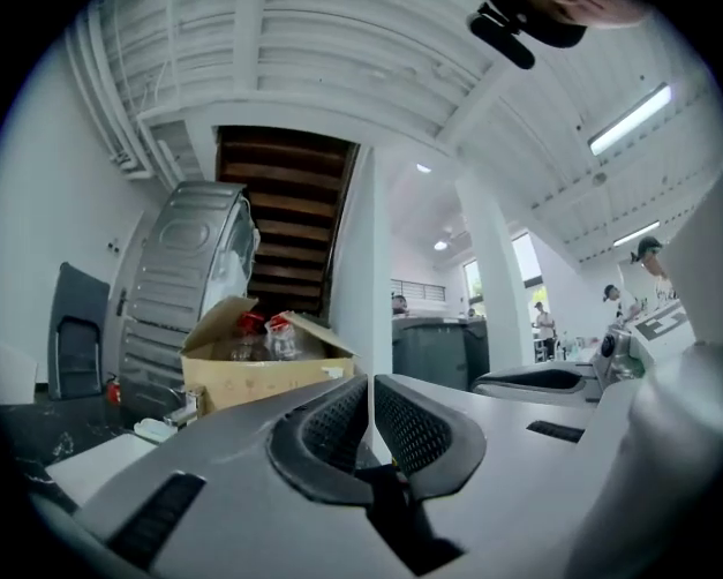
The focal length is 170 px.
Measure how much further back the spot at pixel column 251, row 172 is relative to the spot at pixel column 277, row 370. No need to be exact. 84cm
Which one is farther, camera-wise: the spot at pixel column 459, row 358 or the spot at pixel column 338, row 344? the spot at pixel column 459, row 358
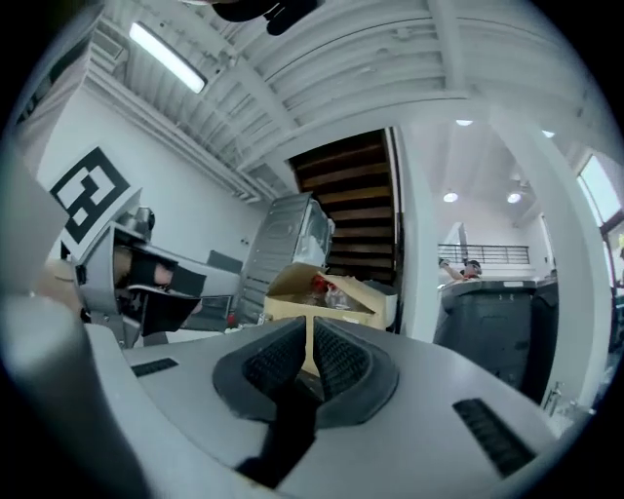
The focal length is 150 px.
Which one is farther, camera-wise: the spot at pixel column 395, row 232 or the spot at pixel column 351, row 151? the spot at pixel column 395, row 232
